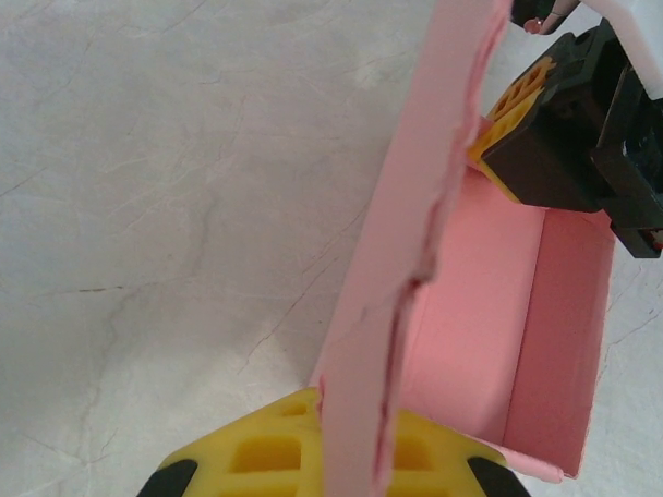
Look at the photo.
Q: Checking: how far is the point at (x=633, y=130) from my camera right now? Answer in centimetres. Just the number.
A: 13.1
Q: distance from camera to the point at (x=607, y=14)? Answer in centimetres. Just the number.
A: 12.3
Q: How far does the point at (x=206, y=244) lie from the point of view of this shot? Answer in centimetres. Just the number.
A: 20.1
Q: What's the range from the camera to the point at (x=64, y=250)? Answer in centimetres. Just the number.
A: 18.4
